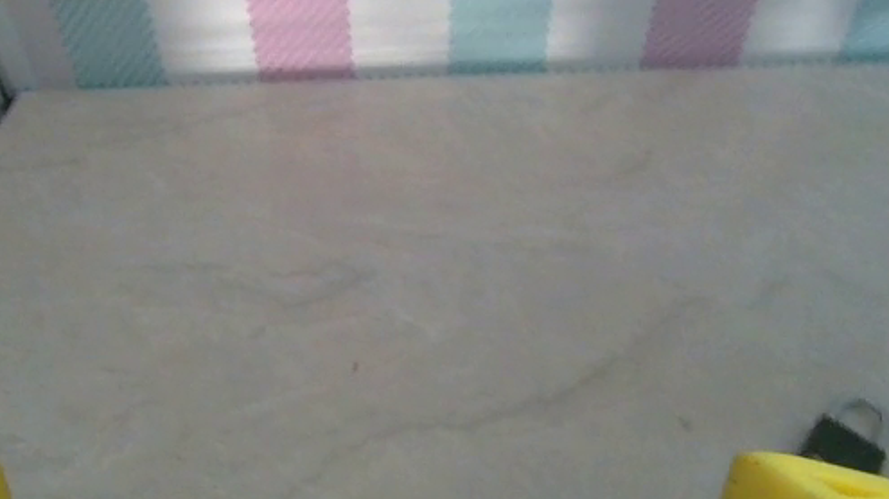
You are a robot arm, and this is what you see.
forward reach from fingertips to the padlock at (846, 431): 200 mm.
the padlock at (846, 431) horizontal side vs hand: Right.
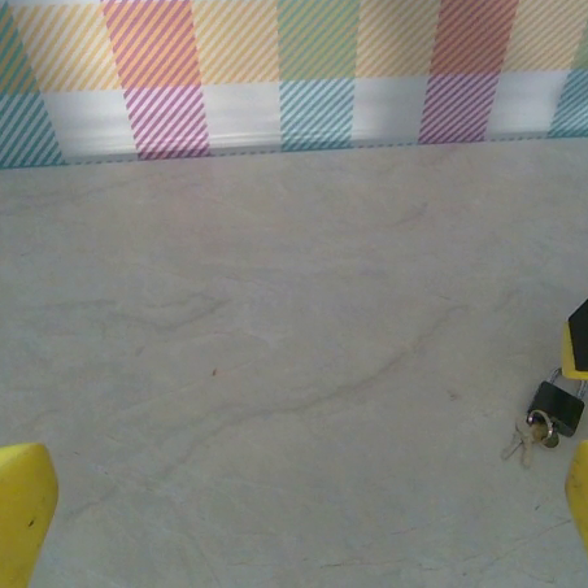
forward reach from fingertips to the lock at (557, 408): 209 mm.
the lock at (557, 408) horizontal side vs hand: Right.
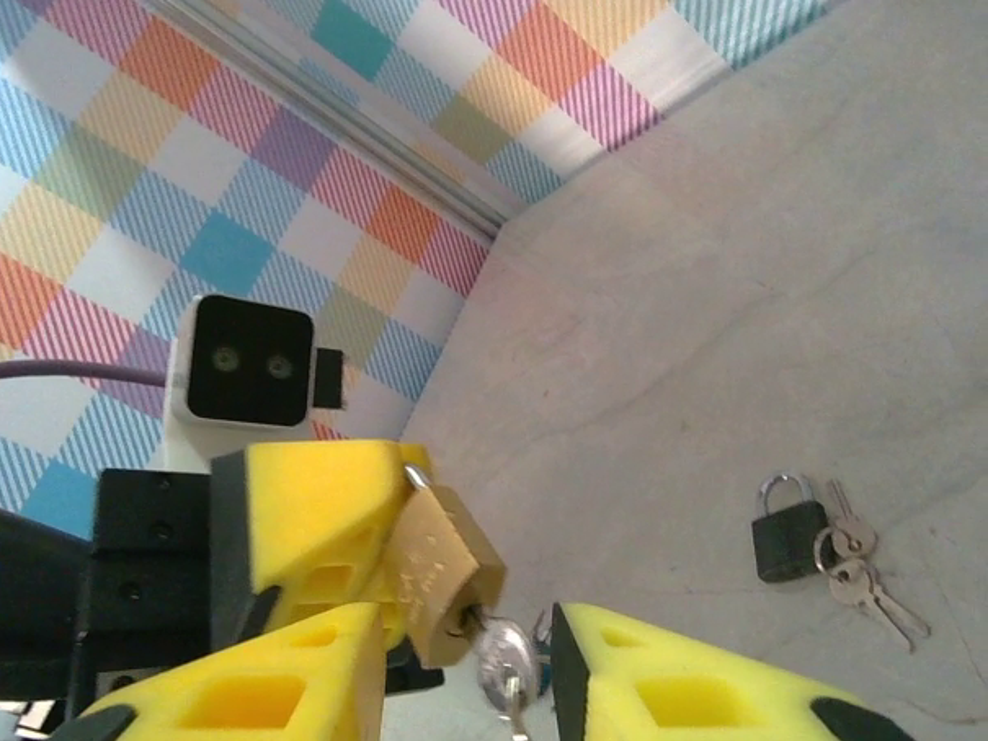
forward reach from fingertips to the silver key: 6 mm.
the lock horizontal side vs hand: Right.
